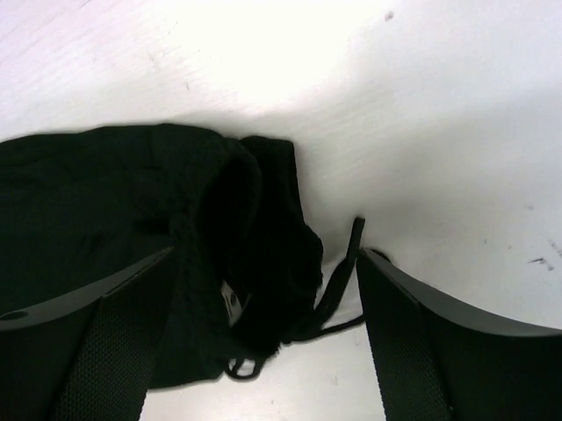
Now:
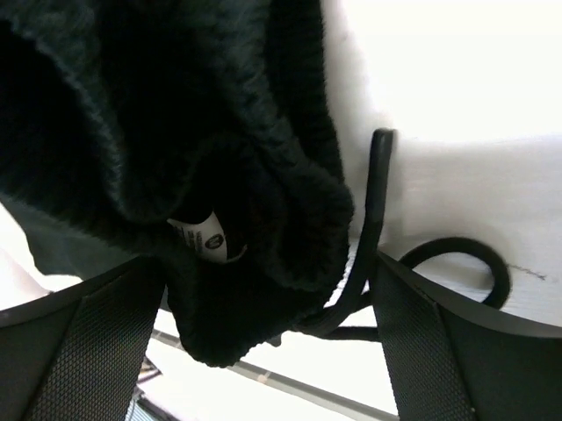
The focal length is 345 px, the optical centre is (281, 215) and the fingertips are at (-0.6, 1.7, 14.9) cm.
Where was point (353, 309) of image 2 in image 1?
[336, 305]
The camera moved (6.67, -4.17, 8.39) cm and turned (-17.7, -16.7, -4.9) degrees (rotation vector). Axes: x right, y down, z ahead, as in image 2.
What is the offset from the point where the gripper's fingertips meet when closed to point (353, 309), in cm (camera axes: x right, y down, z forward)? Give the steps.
Match in image 1: (336, 305)
Lens distortion: small
With the camera's turn undone = (336, 305) rotated by (17.7, 16.7, 4.9) degrees = (440, 208)
Parallax in y = 208 − 309 = -101 px
Pixels from centre = 208 − 215 = -7 px
Depth = (focal length × move down − pixels from centre × move ahead) / parallax = (345 × (-4.17) − (-7) × 8.39) / (-101) = (-1438.65 − (-58.73)) / (-101) = -1379.92 / (-101) = 13.7 cm
Right of the camera = (x − centre x) × depth / focal length = (353 − 281) × 13.7 / 345 = 2.9 cm
Down from the camera = (y − centre y) × depth / focal length = (309 − 215) × 13.7 / 345 = 3.7 cm
From the fingertips = (right, down, depth) − fingertips = (2.9, 3.7, 13.7) − (-0.6, 1.7, 14.9) = (3.5, 2.0, -1.2) cm
Is that point where the fingertips would close? maybe
